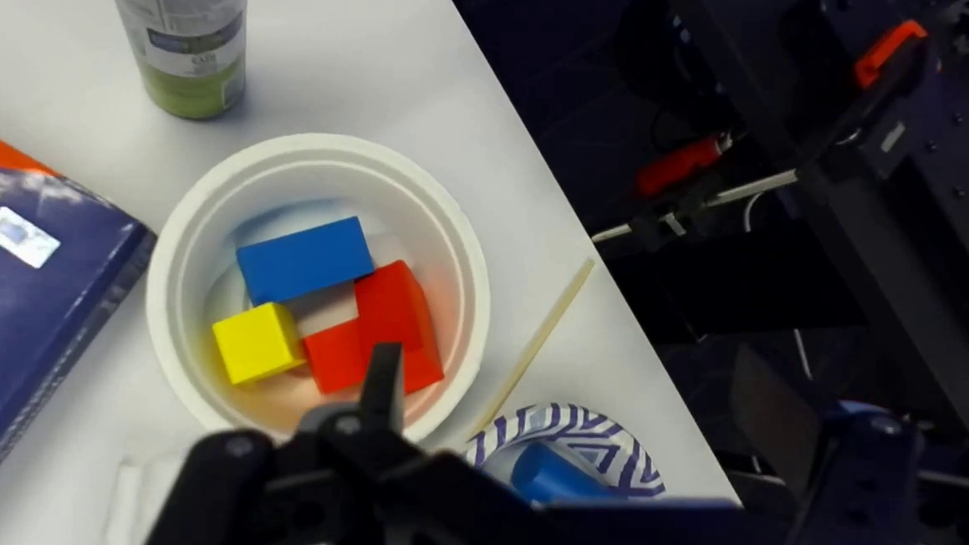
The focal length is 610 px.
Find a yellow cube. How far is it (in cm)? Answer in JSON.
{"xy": [251, 343], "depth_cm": 28.2}
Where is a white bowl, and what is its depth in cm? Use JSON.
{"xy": [165, 284], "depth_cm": 26.4}
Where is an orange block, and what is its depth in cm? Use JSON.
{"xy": [334, 356], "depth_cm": 29.9}
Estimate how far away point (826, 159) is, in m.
0.238
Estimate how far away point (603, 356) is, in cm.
39.3
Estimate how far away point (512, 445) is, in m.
0.357
